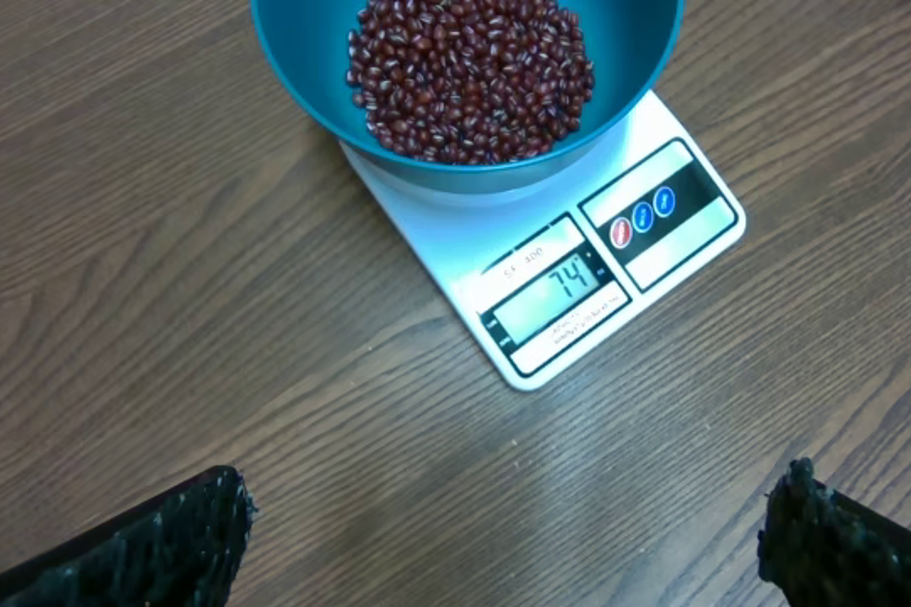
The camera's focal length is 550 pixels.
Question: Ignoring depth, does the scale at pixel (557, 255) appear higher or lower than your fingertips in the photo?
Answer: higher

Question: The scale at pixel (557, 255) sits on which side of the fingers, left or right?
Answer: right

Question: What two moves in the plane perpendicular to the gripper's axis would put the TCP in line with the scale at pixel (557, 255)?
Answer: 2.0 cm to the right / 2.6 cm down

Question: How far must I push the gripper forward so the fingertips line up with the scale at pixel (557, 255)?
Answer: 18.5 cm

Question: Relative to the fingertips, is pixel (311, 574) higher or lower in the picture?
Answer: lower

